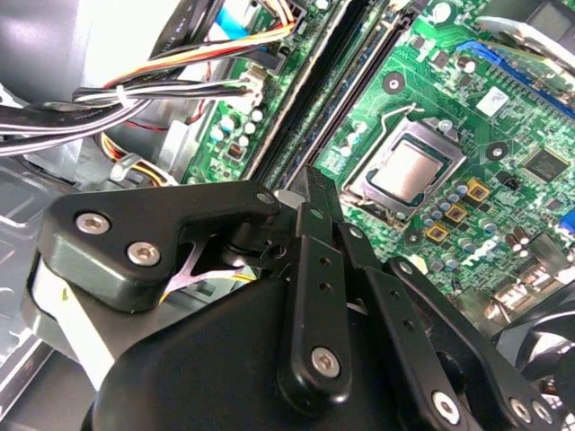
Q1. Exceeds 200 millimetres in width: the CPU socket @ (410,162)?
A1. No.

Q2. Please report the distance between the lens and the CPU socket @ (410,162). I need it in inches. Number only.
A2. 8.3

